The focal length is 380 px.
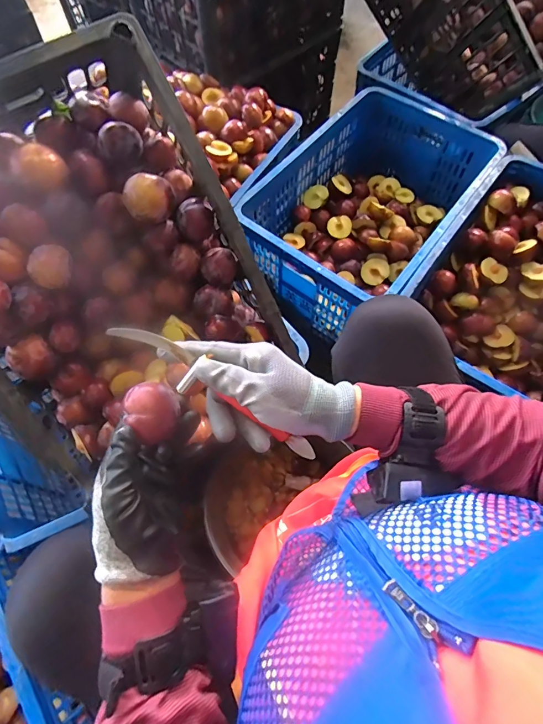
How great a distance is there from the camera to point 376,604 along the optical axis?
0.785 ft

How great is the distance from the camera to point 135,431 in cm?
32.7

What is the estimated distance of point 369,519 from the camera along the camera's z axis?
0.993 feet

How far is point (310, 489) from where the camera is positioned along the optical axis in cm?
52.2

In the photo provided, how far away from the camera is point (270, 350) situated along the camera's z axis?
32.0 centimetres

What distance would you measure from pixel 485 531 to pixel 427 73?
1.19m

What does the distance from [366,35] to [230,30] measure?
0.90 m

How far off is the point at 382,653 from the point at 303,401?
6.50 inches

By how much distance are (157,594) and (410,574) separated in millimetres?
201

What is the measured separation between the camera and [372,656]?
21.4 centimetres

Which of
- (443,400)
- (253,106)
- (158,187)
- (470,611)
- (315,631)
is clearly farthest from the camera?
(253,106)

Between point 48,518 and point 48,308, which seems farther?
point 48,518

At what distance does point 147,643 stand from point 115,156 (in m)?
0.52

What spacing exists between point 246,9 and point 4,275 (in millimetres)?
825

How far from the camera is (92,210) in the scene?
489mm

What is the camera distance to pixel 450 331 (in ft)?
2.65

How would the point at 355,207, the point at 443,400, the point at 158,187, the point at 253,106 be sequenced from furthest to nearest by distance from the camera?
the point at 355,207
the point at 253,106
the point at 158,187
the point at 443,400

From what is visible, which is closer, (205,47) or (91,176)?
(91,176)

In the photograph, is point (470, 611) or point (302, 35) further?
point (302, 35)

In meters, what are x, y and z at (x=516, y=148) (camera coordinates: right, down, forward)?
(0.540, -0.470, 0.848)

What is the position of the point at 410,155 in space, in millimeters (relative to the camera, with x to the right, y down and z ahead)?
(364, -540, 1006)

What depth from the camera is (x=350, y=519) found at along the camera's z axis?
0.30 meters

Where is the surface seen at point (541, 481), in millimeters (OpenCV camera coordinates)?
(219, 97, 312)
